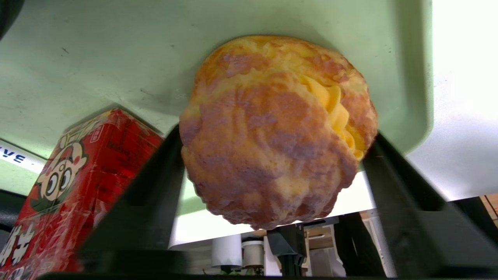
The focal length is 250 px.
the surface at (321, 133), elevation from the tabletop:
0.043 metres
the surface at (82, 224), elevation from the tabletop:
0.057 metres
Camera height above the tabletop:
0.083 metres
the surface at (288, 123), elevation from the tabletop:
0.042 metres
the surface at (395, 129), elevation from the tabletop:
0.000 metres
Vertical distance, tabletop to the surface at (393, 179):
0.051 metres
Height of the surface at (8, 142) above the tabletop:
0.000 metres
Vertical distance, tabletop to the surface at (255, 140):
0.045 metres
